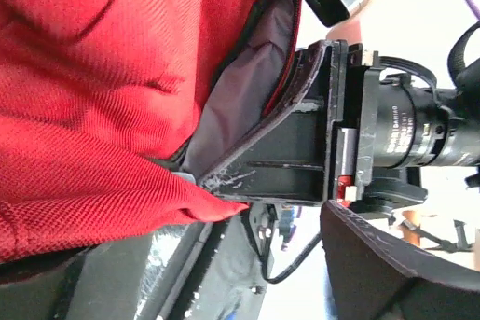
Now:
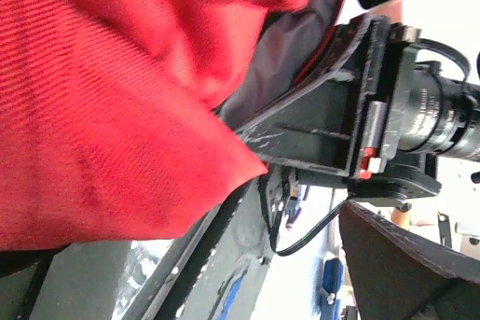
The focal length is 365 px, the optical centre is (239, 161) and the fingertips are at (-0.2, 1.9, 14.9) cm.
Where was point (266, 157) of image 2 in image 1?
[239, 197]
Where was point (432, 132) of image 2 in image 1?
[409, 148]
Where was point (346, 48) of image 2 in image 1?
[306, 77]
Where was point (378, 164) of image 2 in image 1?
[355, 192]
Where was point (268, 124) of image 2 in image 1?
[239, 164]
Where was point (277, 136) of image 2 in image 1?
[249, 175]
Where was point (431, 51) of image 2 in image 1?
[393, 69]
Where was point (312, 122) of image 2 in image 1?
[284, 156]
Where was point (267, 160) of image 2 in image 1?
[242, 199]
